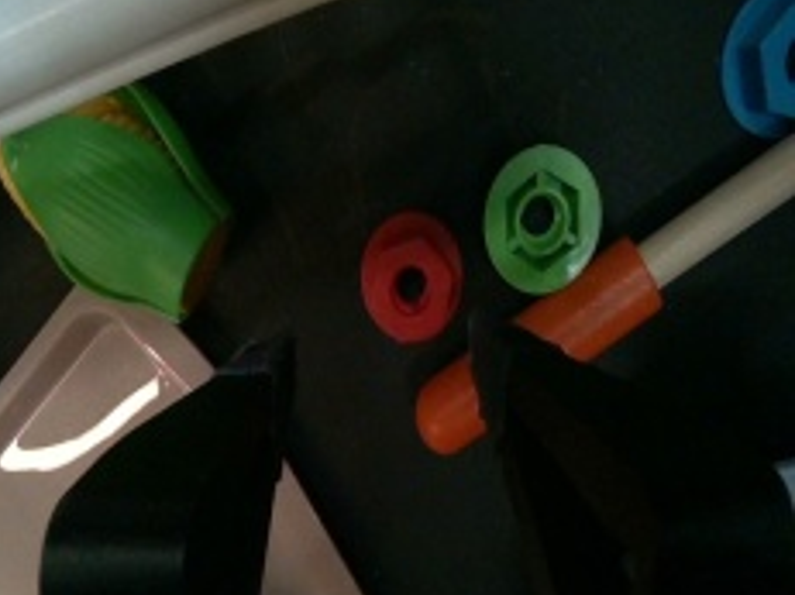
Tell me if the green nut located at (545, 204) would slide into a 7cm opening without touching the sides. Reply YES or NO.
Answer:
YES
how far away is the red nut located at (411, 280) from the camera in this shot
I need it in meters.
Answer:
0.184m
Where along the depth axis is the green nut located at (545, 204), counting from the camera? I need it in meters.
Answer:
0.170m
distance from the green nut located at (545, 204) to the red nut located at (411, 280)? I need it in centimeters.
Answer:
4.7cm
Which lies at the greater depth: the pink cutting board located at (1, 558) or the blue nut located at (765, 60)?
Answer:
the pink cutting board
